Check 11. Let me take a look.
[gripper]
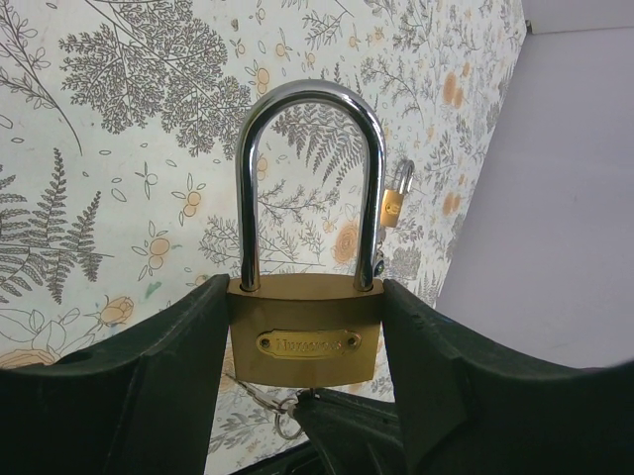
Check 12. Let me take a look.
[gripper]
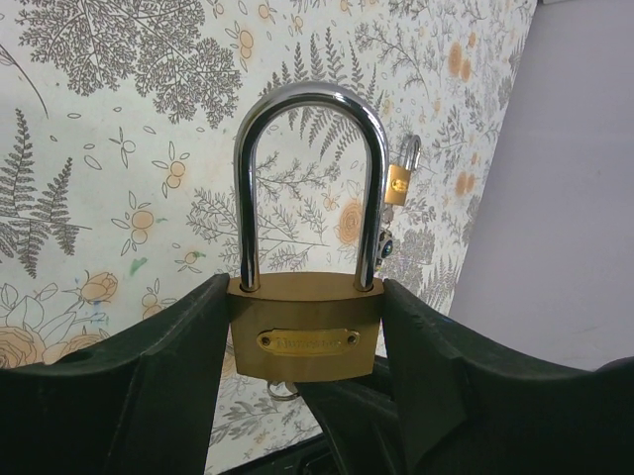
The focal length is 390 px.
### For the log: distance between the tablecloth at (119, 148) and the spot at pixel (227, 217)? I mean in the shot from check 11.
Estimated: 87 mm.

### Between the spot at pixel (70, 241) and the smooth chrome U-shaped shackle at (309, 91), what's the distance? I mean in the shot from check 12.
That's roughly 158 mm.

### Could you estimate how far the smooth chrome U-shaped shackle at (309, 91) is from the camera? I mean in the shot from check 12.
105 mm or so.

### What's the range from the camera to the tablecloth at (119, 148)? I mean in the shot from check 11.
Around 202 mm.

